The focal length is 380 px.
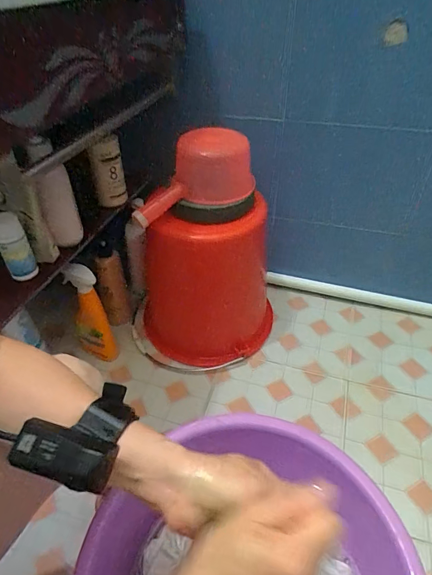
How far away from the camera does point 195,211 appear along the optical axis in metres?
0.747

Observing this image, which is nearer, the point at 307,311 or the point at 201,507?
the point at 201,507

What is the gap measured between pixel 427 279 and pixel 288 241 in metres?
0.393

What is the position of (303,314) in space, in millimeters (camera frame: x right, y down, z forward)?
(248, 76, 1066)

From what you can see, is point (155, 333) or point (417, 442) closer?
point (417, 442)

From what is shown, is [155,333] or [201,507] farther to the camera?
[155,333]

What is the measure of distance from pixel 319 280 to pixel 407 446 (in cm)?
49.0

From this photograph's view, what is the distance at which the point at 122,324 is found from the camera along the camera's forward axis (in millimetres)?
1022

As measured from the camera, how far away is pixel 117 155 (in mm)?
779

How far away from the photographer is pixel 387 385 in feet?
2.950

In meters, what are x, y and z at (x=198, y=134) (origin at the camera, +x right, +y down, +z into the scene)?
(-0.034, -0.297, 0.732)

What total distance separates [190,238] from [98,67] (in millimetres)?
326

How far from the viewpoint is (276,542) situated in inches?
9.27

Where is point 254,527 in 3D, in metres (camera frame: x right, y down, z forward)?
(0.025, 0.159, 0.248)

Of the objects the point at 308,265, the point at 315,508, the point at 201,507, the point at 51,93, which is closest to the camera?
the point at 315,508

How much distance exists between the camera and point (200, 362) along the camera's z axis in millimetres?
969

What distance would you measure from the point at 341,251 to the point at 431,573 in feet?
2.325

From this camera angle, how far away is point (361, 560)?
59.0 cm

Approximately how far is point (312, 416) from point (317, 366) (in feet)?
0.455

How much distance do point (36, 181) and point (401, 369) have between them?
905 millimetres

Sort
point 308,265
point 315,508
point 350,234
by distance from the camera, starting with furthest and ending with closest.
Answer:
1. point 308,265
2. point 350,234
3. point 315,508

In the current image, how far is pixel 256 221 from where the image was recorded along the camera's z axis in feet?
2.586

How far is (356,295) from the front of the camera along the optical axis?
3.587ft
